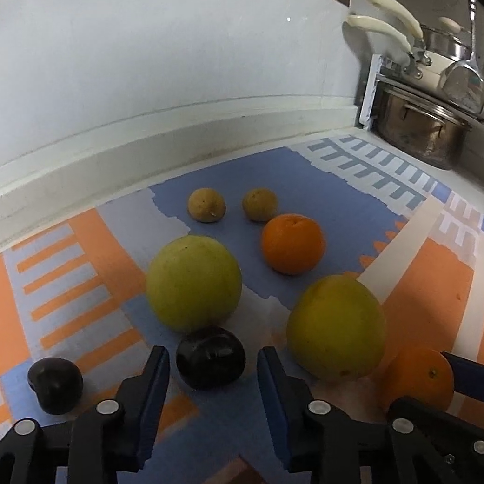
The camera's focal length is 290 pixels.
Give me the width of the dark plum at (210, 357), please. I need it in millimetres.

29mm

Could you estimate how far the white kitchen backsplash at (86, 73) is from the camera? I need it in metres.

0.171m

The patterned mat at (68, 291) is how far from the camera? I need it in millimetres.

164mm

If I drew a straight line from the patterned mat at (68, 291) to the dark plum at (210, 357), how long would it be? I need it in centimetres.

10.6cm

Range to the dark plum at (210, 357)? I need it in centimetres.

11.4cm

